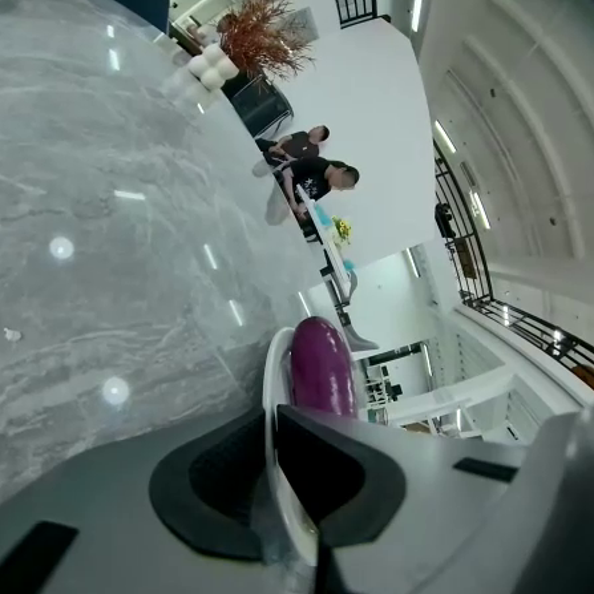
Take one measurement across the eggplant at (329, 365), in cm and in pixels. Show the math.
Physical size ≈ 4.4 cm
Opposite edges: (291, 367), (351, 365)
Apparent size = √((351 − 291)² + (367 − 365)²) = 60 px
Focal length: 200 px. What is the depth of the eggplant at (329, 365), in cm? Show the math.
Depth = focal length × physical size / apparent size = 200 × 4.4 / 60 = 14.7 cm
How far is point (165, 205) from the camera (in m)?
0.114
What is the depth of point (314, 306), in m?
0.335
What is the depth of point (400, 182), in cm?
221.8
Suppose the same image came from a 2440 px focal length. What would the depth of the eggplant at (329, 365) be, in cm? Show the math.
Depth = focal length × physical size / apparent size = 2440 × 4.4 / 60 = 178.9 cm
